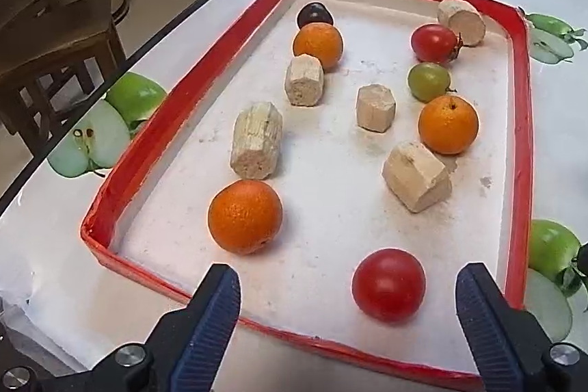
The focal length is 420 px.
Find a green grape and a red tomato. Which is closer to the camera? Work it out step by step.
Green grape: pixel (426, 79), depth: about 26.4 cm
Red tomato: pixel (388, 280), depth: about 16.8 cm
Depths: 16.8 < 26.4
Closer to the camera: red tomato
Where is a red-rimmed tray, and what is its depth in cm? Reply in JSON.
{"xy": [145, 230], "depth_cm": 20.6}
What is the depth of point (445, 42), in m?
0.285
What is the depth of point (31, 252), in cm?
18.0
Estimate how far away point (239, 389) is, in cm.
15.9
